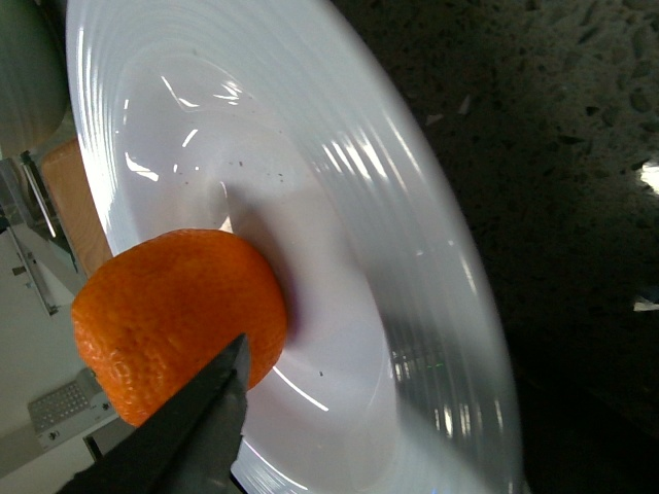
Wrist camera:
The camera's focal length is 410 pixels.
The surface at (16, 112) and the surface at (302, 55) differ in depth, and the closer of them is the surface at (302, 55).
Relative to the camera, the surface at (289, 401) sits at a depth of 17.9 centimeters.
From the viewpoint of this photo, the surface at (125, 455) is 6.2 centimeters away.
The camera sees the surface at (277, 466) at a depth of 17.3 centimeters.
